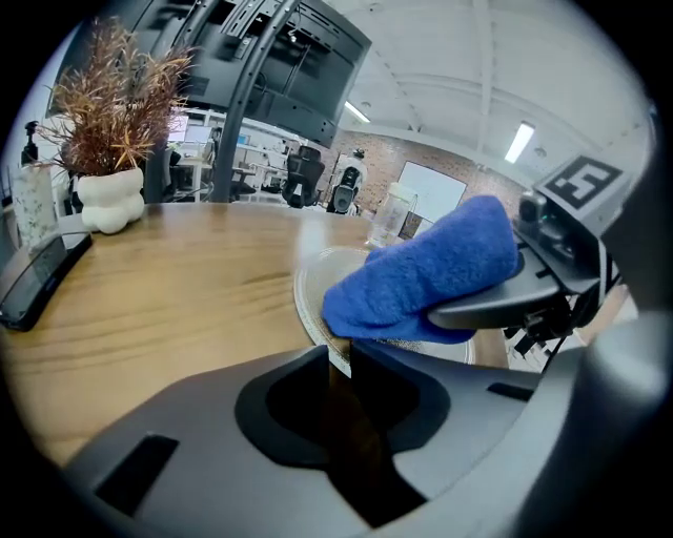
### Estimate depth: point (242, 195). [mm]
~2017 mm

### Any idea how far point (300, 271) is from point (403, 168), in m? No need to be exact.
~3.38 m

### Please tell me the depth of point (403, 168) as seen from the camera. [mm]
~2637 mm

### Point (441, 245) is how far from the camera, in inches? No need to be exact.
~3 in

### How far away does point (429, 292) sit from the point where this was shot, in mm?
~97 mm

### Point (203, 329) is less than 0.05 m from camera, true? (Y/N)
N

